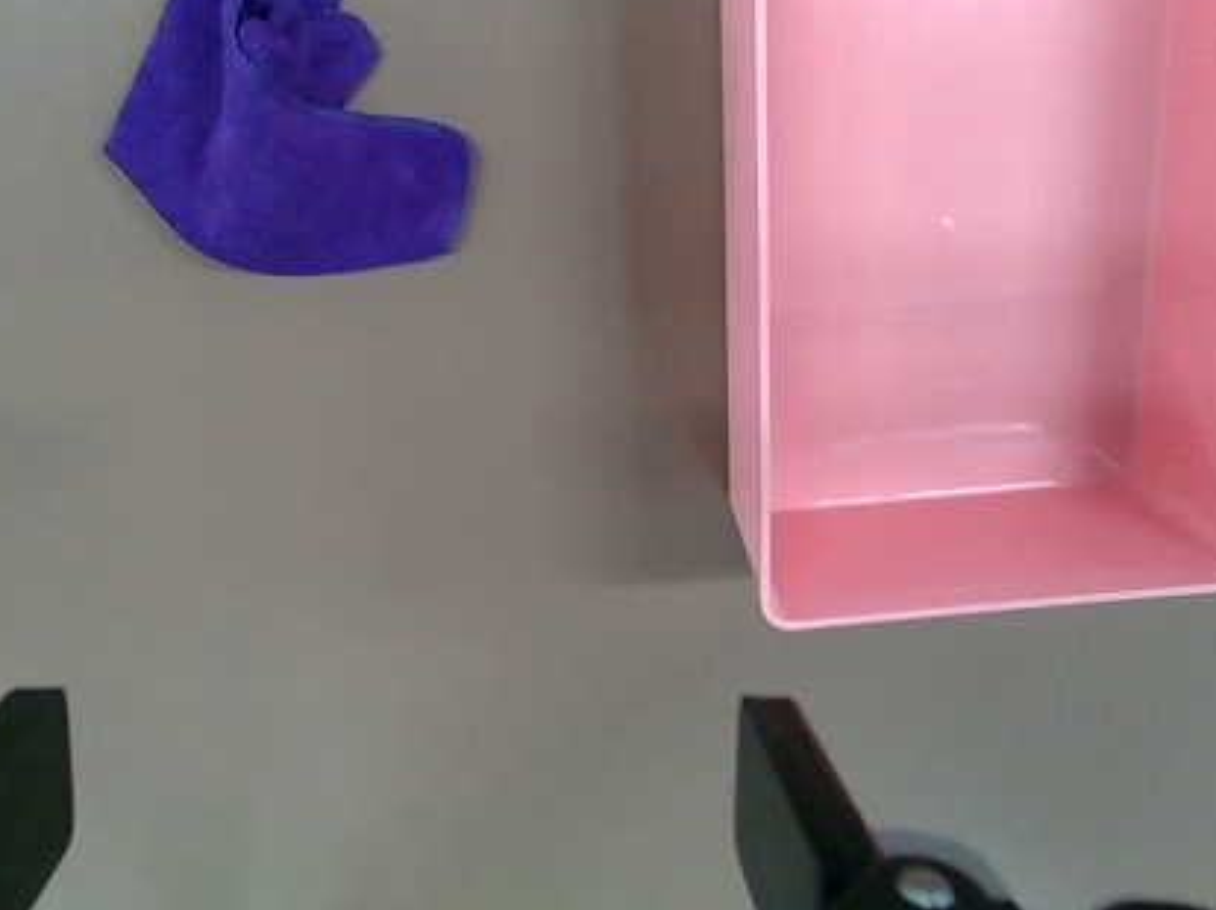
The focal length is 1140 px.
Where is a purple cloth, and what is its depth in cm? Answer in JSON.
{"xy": [239, 139], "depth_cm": 52.1}
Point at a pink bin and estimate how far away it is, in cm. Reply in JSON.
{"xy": [1029, 104], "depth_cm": 55.7}
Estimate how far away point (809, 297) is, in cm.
57.8
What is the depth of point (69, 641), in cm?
61.3
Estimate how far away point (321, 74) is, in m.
0.532
